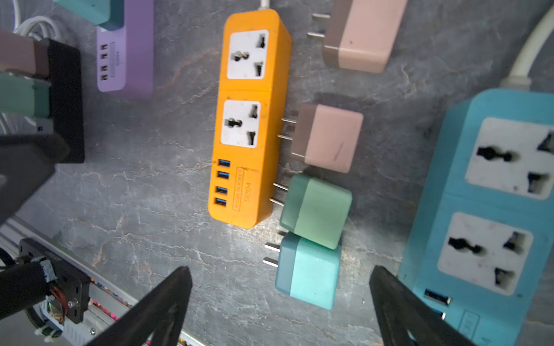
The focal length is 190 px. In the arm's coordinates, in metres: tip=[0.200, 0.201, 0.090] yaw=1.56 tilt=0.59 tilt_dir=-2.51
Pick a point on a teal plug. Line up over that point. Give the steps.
Teal plug: at (308, 263)
Going straight down, the gripper lands at: (304, 237)
Offset right in the picture ≈ 0.003 m
Offset up in the picture ≈ -0.017 m
Picture right, in the arm's axes = (cos(yaw), sin(yaw)) = (cos(1.56), sin(1.56)) = (0.011, 1.000)
Picture up, in the arm's axes = (-sin(yaw), cos(yaw)) = (-1.000, 0.011)
Move = offset right × picture right + offset up × picture up = 0.003 × (0.011, 1.000) + (-0.017) × (-1.000, 0.011) = (0.017, 0.003) m
New position = tip + move = (0.200, 0.201) + (0.017, 0.003) = (0.217, 0.204) m
Distance to move = √(0.017² + 0.003²) = 0.017 m
Lined up before the move (within 0.02 m)? 0.017 < 0.02, so yes
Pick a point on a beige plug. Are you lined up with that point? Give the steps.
Beige plug: at (358, 37)
Going straight down, the gripper lands at: (304, 237)
Offset right in the picture ≈ 0.038 m
Offset up in the picture ≈ 0.128 m
Picture right, in the arm's axes = (cos(yaw), sin(yaw)) = (cos(1.56), sin(1.56)) = (0.011, 1.000)
Picture up, in the arm's axes = (-sin(yaw), cos(yaw)) = (-1.000, 0.011)
Move = offset right × picture right + offset up × picture up = 0.038 × (0.011, 1.000) + 0.128 × (-1.000, 0.011) = (-0.128, 0.039) m
New position = tip + move = (0.200, 0.201) + (-0.128, 0.039) = (0.072, 0.240) m
Distance to move = √((-0.128)² + 0.039²) = 0.134 m
Lined up (within 0.02 m)? 0.134 ≥ 0.02, so no
